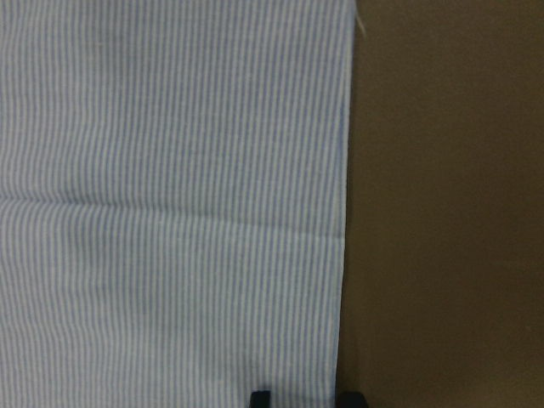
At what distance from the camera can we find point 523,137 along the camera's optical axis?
0.136 metres

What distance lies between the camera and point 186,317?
0.493 ft

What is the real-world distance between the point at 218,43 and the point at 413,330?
126 mm

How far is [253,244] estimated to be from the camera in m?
0.145

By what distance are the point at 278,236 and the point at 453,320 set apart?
0.234ft

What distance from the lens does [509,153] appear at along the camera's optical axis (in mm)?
136

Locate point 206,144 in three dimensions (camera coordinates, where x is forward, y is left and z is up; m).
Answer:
(0.143, 0.024, 0.021)

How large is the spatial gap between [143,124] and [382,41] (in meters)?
0.090

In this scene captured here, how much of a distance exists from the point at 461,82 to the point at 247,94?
74 mm

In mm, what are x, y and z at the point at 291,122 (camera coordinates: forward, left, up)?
(140, -7, 28)

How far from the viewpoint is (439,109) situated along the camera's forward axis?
13.7 cm

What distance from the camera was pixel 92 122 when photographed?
0.146 meters

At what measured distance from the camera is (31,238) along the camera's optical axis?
0.489ft

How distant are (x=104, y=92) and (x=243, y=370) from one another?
0.117 meters

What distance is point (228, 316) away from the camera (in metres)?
0.149

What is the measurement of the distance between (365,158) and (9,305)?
150mm

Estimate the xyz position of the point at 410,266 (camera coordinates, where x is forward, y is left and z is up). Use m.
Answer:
(0.143, -0.050, -0.023)

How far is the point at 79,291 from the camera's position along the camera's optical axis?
0.151 m
